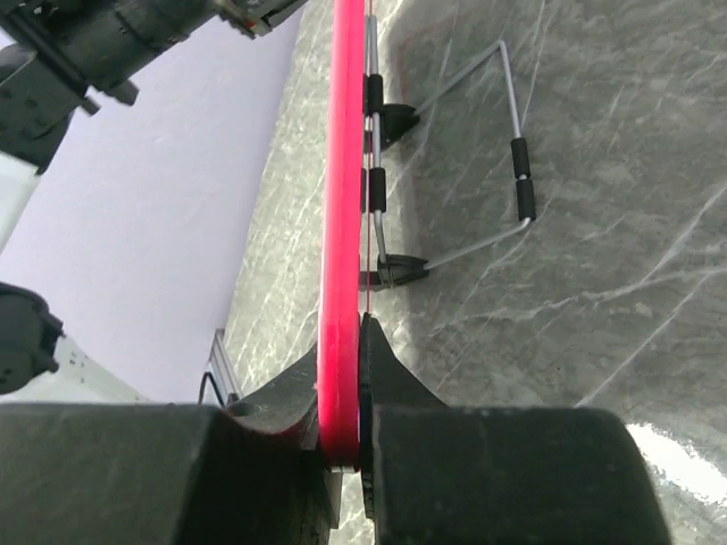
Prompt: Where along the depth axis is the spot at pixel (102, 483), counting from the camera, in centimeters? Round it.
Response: 3 centimeters

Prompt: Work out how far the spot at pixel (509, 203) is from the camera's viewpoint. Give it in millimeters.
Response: 304 millimeters

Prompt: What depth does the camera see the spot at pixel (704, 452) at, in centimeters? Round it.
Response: 19 centimeters

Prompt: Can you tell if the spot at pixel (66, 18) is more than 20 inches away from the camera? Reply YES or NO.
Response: NO

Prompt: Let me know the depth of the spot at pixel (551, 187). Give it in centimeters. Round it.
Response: 28 centimeters

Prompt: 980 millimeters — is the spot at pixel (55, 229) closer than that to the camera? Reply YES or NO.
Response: YES

